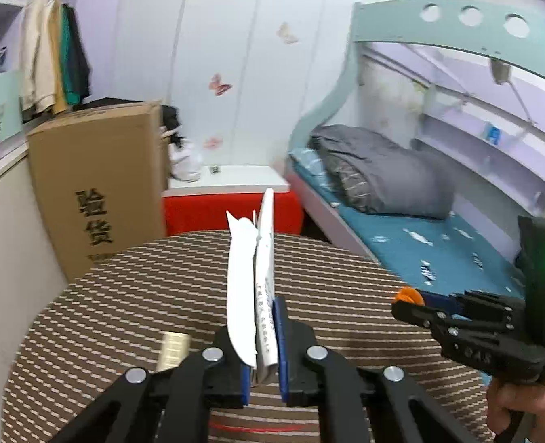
Of the spot at (463, 310) and the spot at (166, 223), the one farther from the camera is the spot at (166, 223).
From the lens, the spot at (98, 194) is about 649 millimetres away.
From where the picture was taken, the spot at (226, 99) is about 1288 millimetres away.
Of the spot at (439, 188) and the spot at (114, 123), the shallower in depth is the spot at (114, 123).
